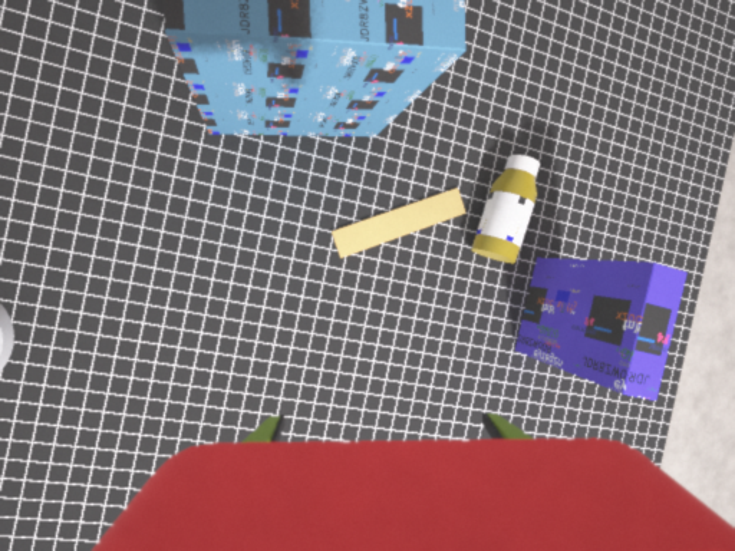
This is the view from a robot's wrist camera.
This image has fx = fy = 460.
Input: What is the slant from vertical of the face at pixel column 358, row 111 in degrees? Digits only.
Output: 0
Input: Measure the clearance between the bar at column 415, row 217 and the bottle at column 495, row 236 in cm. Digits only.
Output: 1.6
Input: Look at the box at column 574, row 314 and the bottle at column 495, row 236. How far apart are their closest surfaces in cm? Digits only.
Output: 3.8
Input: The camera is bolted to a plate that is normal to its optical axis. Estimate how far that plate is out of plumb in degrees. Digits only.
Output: 76
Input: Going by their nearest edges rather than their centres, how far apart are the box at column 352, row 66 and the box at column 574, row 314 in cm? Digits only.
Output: 21.0
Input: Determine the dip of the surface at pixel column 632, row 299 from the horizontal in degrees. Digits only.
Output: 90
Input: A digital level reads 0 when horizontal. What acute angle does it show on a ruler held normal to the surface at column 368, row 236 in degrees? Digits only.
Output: 90
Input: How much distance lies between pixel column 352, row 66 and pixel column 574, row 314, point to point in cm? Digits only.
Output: 28.6
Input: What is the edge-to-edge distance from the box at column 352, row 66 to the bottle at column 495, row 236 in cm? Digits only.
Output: 12.2
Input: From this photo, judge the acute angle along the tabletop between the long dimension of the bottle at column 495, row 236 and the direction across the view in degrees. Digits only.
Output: 71
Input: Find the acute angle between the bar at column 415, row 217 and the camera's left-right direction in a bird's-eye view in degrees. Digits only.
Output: 19
